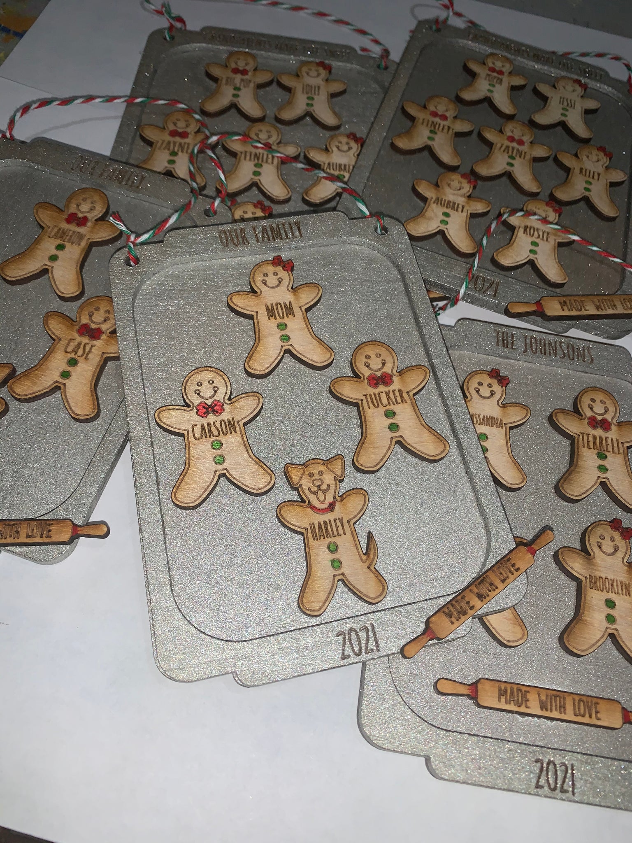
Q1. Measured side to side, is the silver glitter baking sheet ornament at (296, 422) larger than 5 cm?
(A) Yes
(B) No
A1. A

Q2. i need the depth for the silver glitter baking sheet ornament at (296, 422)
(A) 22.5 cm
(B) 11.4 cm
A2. A

